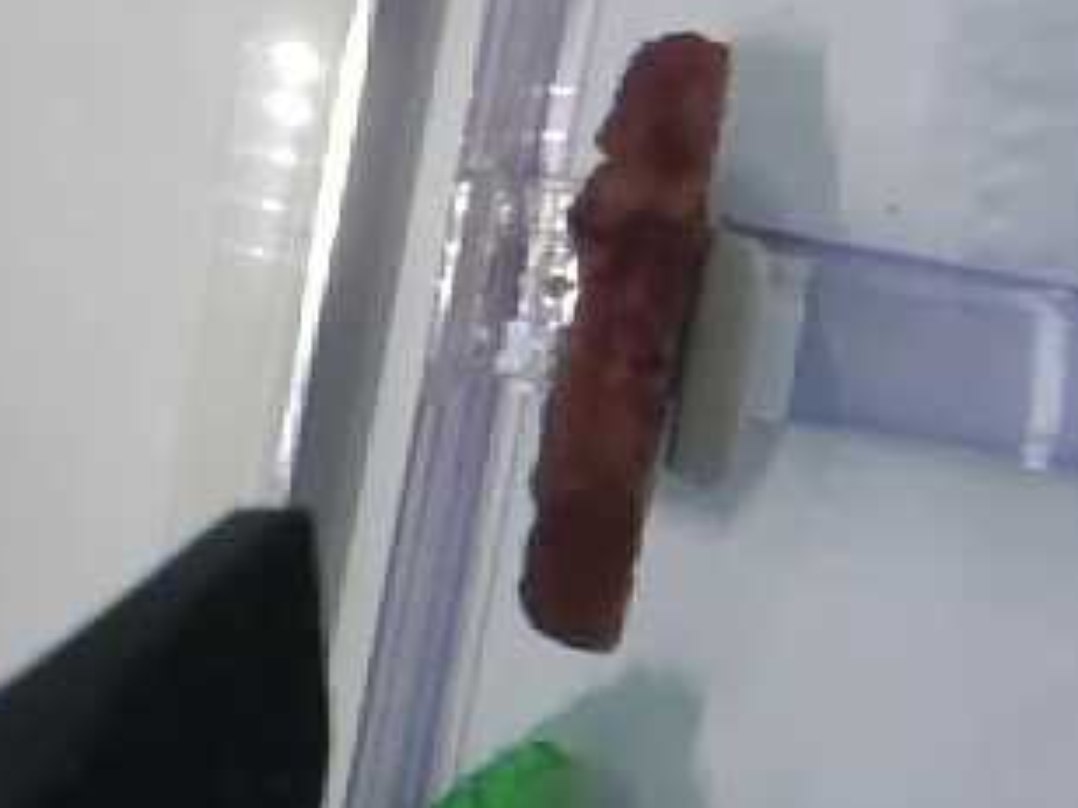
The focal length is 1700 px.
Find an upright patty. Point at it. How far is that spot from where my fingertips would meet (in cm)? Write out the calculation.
Where the fingertips would meet: pixel (742, 618), depth ≈ 12.2 cm
Upright patty: pixel (617, 393), depth ≈ 21.2 cm
Ahead = object depth - fingertip depth = 21.2 - 12.2 = 9.0 cm
Right of the fingertips ≈ -1.6 cm
Down from the fingertips ≈ -1.0 cm
Straight-line distance = √(ahead² + right² + down²) = √(9.0² + (-1.6)² + (-1.0)²) = 9.2 cm
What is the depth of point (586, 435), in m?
0.21
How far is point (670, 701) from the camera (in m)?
0.31
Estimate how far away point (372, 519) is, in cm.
31.0
